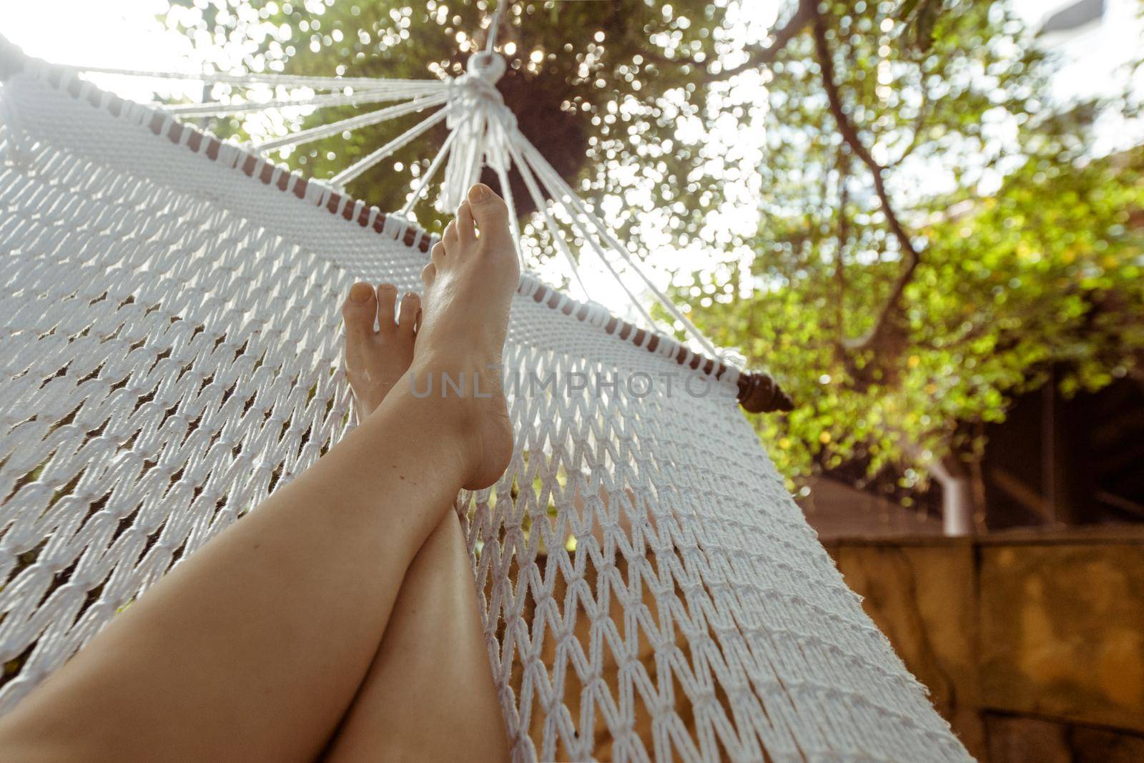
closer to camera (the point at (253, 228) vs the white cotton rope at (263, 76))	The point at (253, 228).
the point at (253, 228) ↔ the white cotton rope at (263, 76) distance	12.0 inches.
camera depth of the point at (596, 97)	66.8 inches.
3D dist the point at (933, 546) to the point at (473, 225)	41.2 inches.
